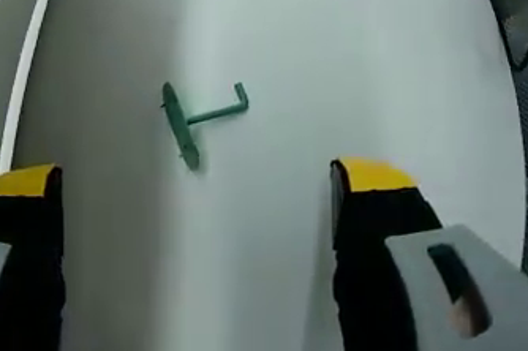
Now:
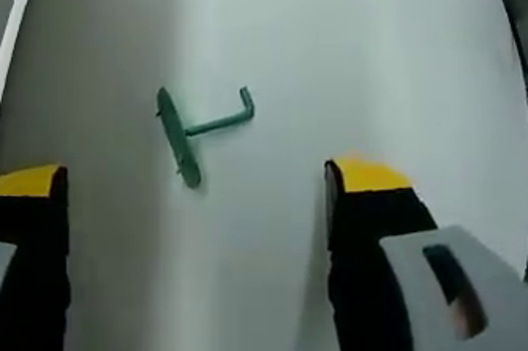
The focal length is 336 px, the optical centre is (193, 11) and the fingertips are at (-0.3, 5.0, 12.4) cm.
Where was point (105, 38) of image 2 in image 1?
[114, 41]
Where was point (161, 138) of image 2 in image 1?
[164, 127]
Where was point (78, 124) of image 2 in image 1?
[90, 118]
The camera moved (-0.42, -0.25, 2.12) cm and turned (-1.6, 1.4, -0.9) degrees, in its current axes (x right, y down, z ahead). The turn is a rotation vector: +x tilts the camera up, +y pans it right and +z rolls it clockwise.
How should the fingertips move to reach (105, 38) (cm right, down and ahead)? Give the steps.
In image 1: (114, 41)
Lens distortion: small
Without the rotation = (114, 41) rotated by (1.6, -1.4, 0.9) degrees = (105, 30)
Parallax in y = 30 - 38 = -8 px, too small to triangulate
Estimated depth ≈ 16.8 cm
Right of the camera ≈ -4.6 cm
Down from the camera ≈ 1.4 cm
From the fingertips = (right, down, depth) - fingertips = (-4.6, 1.4, 16.8) - (-0.3, 5.0, 12.4) = (-4.3, -3.6, 4.4) cm
Between the fingers? no
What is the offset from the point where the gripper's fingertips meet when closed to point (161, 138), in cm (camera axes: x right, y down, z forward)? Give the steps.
In image 1: (164, 127)
Lens distortion: small
Without the rotation = (164, 127) rotated by (1.6, -1.4, 0.9) degrees = (154, 116)
Parallax in y = 116 - 138 = -22 px
Pixels from centre = 116 - 11 = 105 px
Depth = (focal length × move down - pixels from centre × move ahead) / parallax = (336 × (-0.25) - 105 × 2.12) / (-22) = (-84 - 222.6) / (-22) = -306.6 / (-22) = 13.9 cm
Right of the camera ≈ -1.4 cm
Down from the camera ≈ 5.6 cm
From the fingertips = (right, down, depth) - fingertips = (-1.4, 5.6, 13.9) - (-0.3, 5.0, 12.4) = (-1.1, 0.6, 1.5) cm
Between the fingers? no
